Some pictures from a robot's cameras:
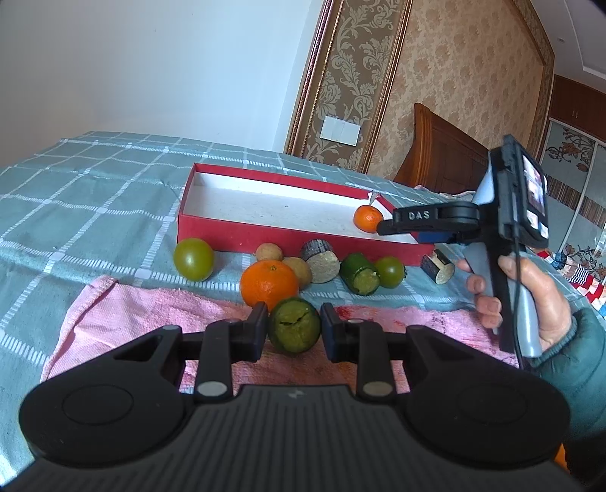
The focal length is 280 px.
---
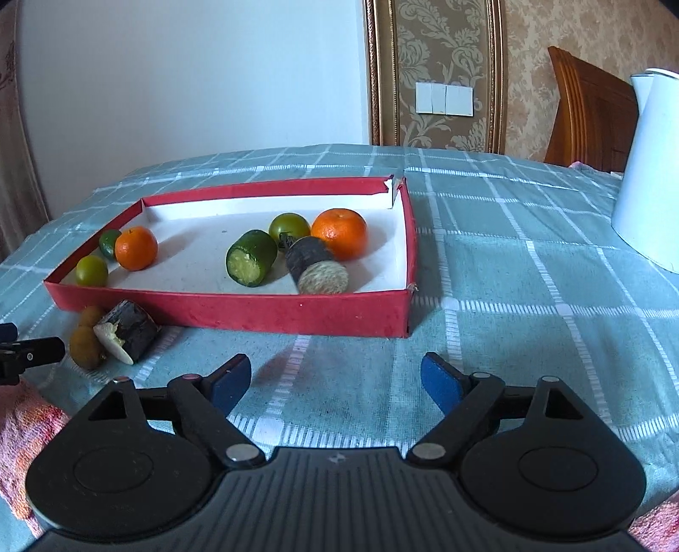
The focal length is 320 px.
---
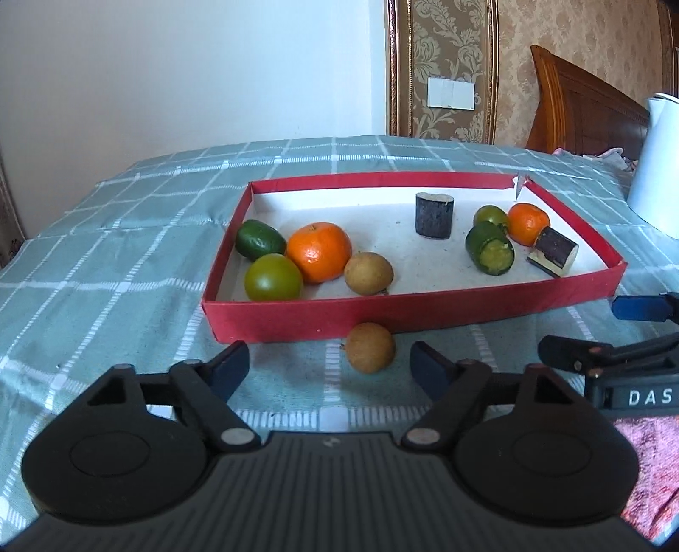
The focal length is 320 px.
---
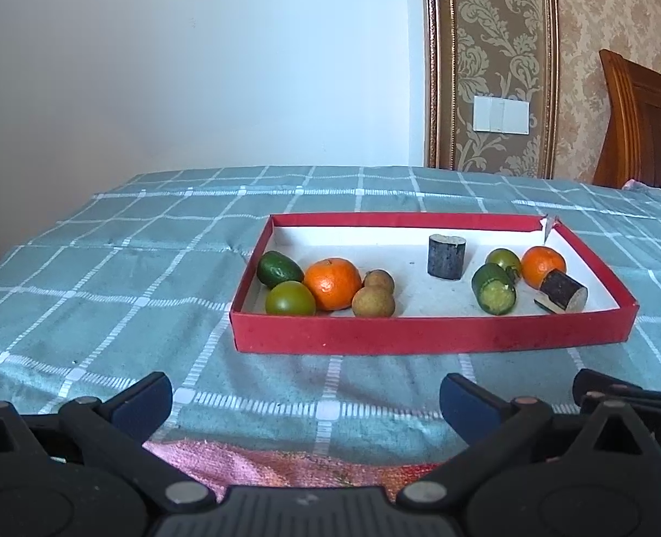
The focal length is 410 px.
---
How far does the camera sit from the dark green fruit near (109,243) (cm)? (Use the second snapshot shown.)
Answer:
26.7
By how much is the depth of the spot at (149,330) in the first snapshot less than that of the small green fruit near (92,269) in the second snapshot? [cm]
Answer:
7.4
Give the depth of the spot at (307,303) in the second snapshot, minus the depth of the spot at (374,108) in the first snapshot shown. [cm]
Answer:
-88.4
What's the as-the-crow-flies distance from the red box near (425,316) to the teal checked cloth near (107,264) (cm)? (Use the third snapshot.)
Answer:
29.0
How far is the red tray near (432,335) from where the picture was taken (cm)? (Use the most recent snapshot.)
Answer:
25.9
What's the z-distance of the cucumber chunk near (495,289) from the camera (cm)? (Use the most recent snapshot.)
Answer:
30.4
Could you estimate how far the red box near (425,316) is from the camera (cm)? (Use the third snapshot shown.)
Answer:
17.1
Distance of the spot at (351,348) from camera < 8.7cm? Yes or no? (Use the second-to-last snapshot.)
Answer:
no
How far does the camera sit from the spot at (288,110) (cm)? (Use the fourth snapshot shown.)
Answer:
92.2
